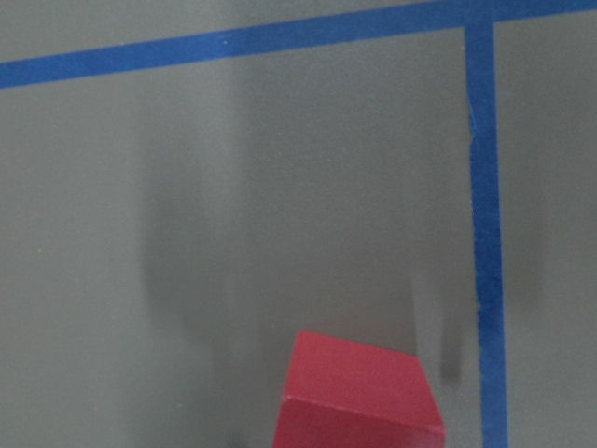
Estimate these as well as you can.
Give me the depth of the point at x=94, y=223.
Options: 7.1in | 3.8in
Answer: 7.1in
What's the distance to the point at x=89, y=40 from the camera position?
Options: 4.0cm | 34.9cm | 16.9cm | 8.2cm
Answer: 16.9cm
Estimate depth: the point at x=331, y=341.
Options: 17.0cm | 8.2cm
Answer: 17.0cm
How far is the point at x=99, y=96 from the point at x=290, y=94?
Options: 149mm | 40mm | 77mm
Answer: 77mm
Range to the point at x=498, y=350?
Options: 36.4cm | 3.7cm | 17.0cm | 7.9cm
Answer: 17.0cm
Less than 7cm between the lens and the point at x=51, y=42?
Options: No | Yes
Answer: No
